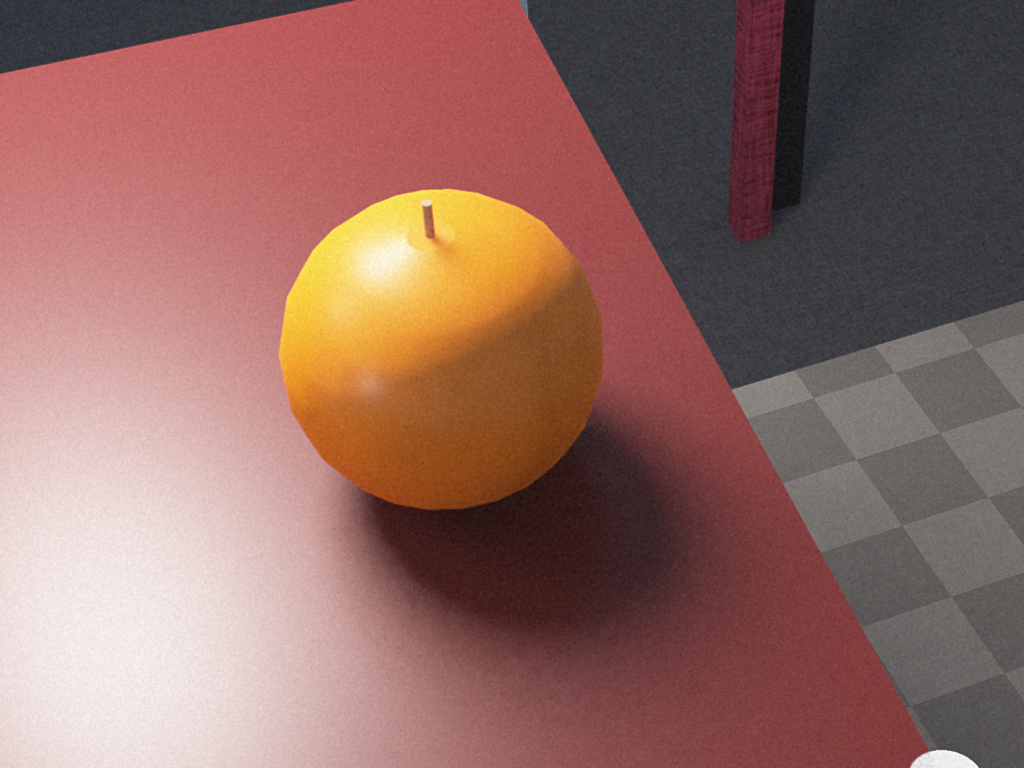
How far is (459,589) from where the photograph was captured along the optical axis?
1.507 feet

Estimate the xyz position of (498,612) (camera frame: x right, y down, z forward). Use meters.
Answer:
(-0.003, 0.056, 0.454)

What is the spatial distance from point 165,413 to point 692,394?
14.5cm

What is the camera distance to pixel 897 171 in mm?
2090

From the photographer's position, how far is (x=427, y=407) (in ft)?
1.406

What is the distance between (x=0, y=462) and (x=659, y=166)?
1672 mm

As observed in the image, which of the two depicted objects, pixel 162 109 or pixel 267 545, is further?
pixel 162 109

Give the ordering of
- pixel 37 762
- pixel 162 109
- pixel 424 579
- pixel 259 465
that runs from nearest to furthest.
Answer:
pixel 37 762 → pixel 424 579 → pixel 259 465 → pixel 162 109

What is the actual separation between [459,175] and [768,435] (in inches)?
15.11

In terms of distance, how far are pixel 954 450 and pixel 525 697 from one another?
519 millimetres

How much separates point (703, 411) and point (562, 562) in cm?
6.4

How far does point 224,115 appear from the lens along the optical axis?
605mm

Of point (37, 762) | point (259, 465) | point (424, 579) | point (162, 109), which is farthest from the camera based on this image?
point (162, 109)

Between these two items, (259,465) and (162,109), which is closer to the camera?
(259,465)

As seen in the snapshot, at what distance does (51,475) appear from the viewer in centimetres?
49.4

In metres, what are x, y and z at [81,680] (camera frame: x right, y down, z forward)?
(-0.104, 0.072, 0.446)

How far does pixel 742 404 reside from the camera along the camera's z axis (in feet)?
3.072

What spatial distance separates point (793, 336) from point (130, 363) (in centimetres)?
144.3

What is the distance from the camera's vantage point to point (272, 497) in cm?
48.4

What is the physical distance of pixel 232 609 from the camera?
18.06 inches

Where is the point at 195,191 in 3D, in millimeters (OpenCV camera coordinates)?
(-99, -60, 577)

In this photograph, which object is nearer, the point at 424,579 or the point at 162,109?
the point at 424,579

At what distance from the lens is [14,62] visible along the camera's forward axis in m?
2.335
